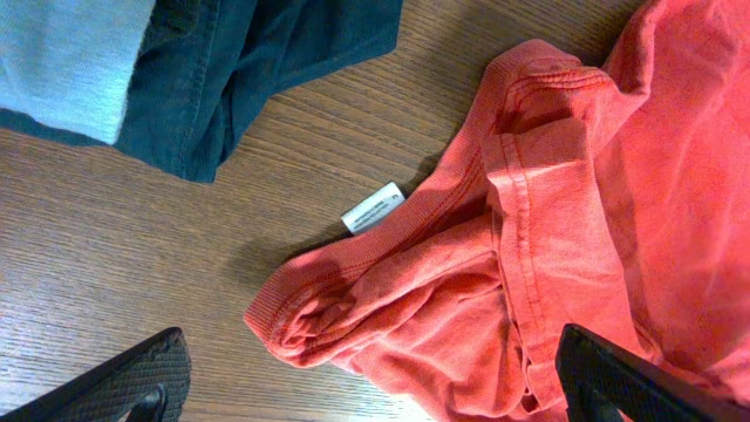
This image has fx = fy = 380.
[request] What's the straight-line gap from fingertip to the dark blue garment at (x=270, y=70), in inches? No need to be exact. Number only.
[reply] 4
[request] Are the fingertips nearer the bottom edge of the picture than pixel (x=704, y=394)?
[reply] no
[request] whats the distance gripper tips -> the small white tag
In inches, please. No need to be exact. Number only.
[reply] 4
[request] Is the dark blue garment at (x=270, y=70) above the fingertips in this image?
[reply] yes
